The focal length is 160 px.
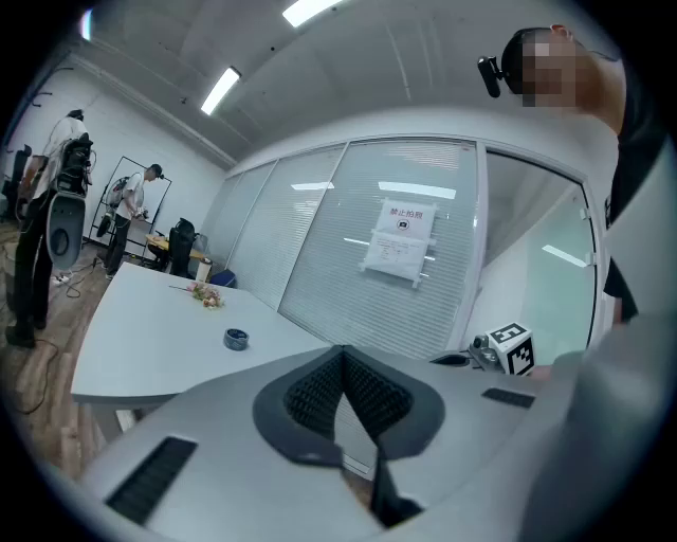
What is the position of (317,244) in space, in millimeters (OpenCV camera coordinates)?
(-156, -183, 1125)

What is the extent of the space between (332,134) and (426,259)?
5.569 ft

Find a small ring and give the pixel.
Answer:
(235, 339)

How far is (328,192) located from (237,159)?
3.428 m

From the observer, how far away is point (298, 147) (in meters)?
1.694

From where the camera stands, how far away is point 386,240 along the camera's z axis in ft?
2.914

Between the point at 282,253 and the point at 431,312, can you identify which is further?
the point at 282,253

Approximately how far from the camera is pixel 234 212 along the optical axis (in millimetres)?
1997

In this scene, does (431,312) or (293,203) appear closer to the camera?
(431,312)

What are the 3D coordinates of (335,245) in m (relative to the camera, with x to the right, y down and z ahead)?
(-0.026, -0.163, 1.055)

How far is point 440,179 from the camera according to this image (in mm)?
838

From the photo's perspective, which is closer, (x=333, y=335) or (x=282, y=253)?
(x=333, y=335)

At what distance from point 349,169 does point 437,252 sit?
3.103 ft

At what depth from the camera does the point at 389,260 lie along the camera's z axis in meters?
0.853

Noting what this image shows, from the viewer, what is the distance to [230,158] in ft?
8.729

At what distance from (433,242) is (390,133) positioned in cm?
106.3

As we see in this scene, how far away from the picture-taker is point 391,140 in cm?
109.0

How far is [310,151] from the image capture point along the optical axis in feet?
5.076
